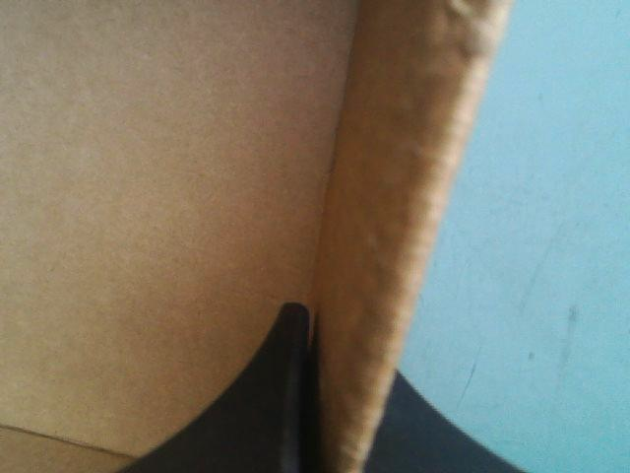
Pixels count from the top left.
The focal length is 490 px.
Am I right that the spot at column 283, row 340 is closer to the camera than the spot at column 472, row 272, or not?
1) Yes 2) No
1)
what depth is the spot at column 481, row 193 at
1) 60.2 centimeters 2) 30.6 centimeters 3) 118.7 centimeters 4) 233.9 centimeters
2)
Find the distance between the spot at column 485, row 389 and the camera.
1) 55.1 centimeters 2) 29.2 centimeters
2)
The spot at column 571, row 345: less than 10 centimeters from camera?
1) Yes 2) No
2)
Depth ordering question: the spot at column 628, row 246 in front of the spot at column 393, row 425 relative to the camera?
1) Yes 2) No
2)
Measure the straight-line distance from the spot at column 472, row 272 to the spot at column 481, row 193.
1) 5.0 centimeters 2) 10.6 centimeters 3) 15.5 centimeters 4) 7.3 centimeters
1)
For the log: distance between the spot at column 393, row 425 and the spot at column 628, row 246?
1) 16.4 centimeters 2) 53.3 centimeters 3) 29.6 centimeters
3)
